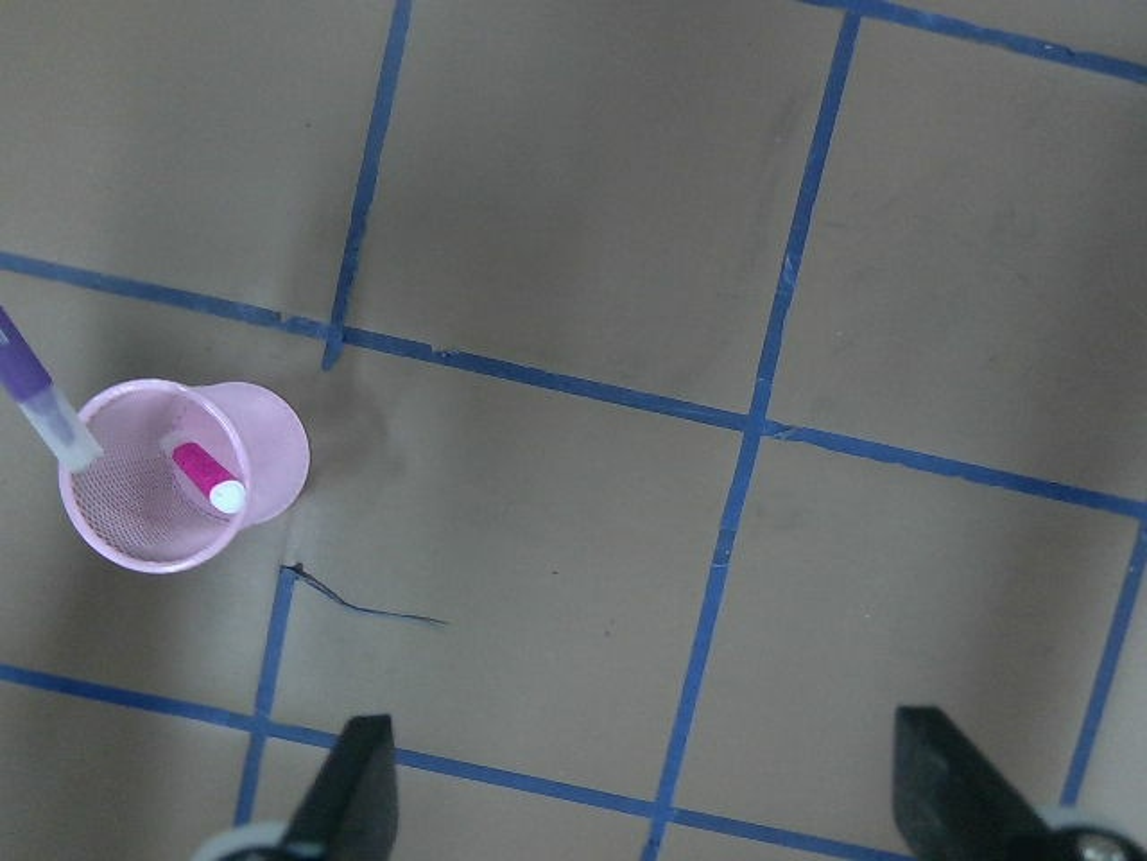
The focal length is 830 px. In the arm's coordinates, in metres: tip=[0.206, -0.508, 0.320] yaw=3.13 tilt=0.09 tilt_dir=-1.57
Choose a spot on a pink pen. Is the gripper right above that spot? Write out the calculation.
Pink pen: pixel (224, 492)
Going straight down, the gripper lands at: (601, 515)
Gap right in the picture ≈ -0.168 m
Gap up in the picture ≈ 0.029 m
Picture right, in the arm's axes = (cos(yaw), sin(yaw)) = (cos(3.13), sin(3.13)) = (-1.000, 0.012)
Picture up, in the arm's axes = (-sin(yaw), cos(yaw)) = (-0.012, -1.000)
Move = gap right × picture right + gap up × picture up = -0.168 × (-1.000, 0.012) + 0.029 × (-0.012, -1.000) = (0.168, -0.031) m
Target = tip + move = (0.206, -0.508) + (0.168, -0.031) = (0.374, -0.539) m
Distance to move = √(0.168² + (-0.031)²) = 0.171 m
Lined up (within 0.02 m)? 0.171 ≥ 0.02, so no
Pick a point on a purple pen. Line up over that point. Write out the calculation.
Purple pen: pixel (25, 377)
Going straight down, the gripper lands at: (601, 515)
Gap right in the picture ≈ -0.224 m
Gap up in the picture ≈ 0.080 m
Picture right, in the arm's axes = (cos(yaw), sin(yaw)) = (cos(3.13), sin(3.13)) = (-1.000, 0.012)
Picture up, in the arm's axes = (-sin(yaw), cos(yaw)) = (-0.012, -1.000)
Move = gap right × picture right + gap up × picture up = -0.224 × (-1.000, 0.012) + 0.080 × (-0.012, -1.000) = (0.223, -0.083) m
Target = tip + move = (0.206, -0.508) + (0.223, -0.083) = (0.429, -0.591) m
Distance to move = √(0.223² + (-0.083)²) = 0.238 m
Lined up to begin with (within 0.02 m)? 0.238 ≥ 0.02, so no
